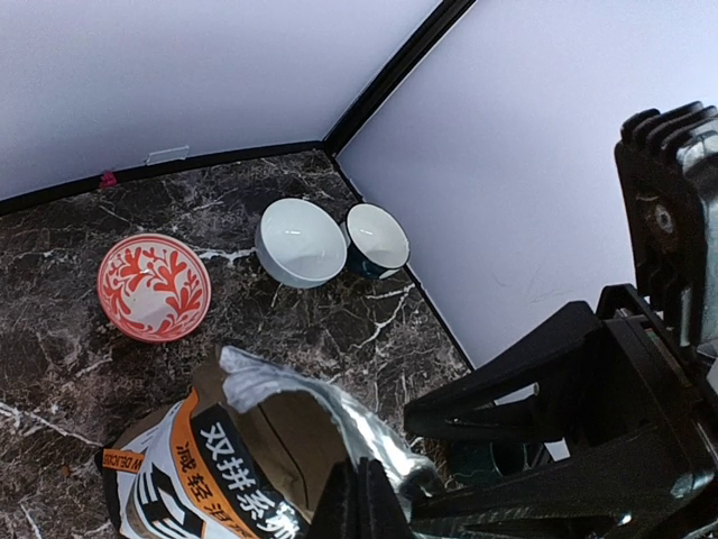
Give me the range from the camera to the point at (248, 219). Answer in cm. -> approx. 51.2 centimetres
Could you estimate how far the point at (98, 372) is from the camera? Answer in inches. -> approx. 12.3 inches
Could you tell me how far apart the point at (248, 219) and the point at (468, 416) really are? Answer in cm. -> approx. 43.5 centimetres
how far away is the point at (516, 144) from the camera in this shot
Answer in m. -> approx. 0.536 metres
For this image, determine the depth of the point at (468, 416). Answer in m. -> approx. 0.139 metres
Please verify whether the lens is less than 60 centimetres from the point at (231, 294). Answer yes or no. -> yes
